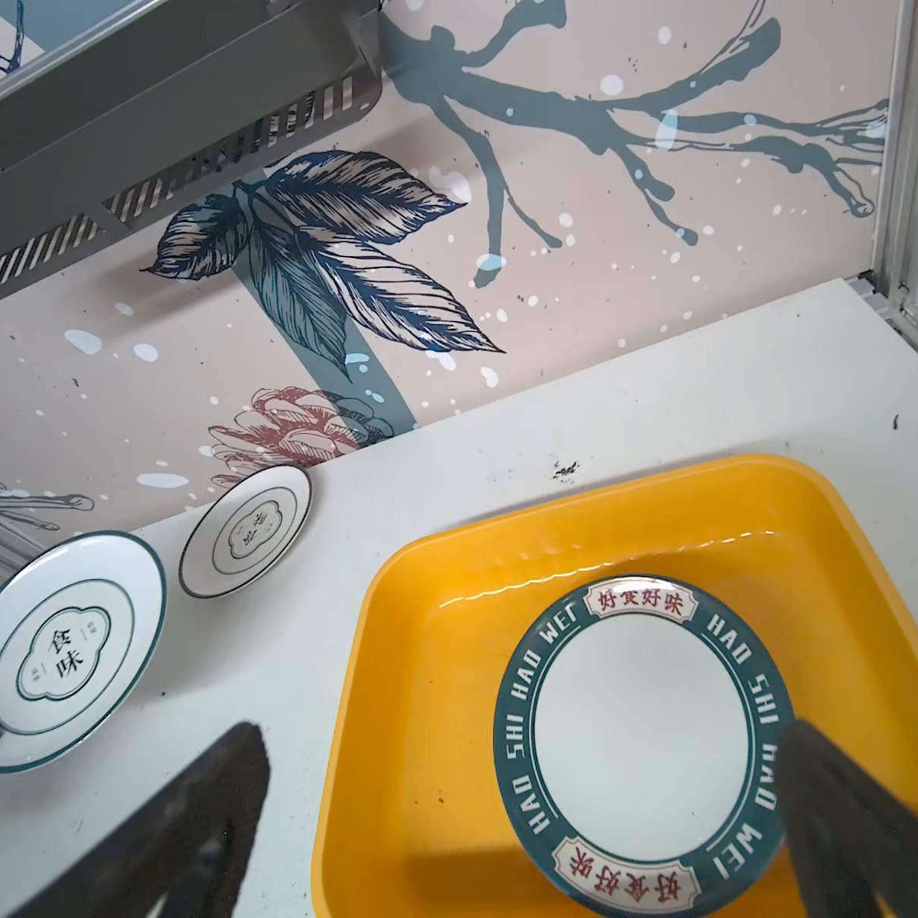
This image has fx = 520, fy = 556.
[request] Say whether the lettered-rim plate at (x=689, y=884) is left of the gripper.
a) No b) Yes
[reply] a
[request] Robot self-check: advance 18cm in gripper direction; still short of the lettered-rim plate at (x=689, y=884)?
a) No b) Yes
[reply] a
[request] In the wrist-mounted camera's frame, is an up or a down shift needed to point at the lettered-rim plate at (x=689, y=884)?
a) up b) down
[reply] b
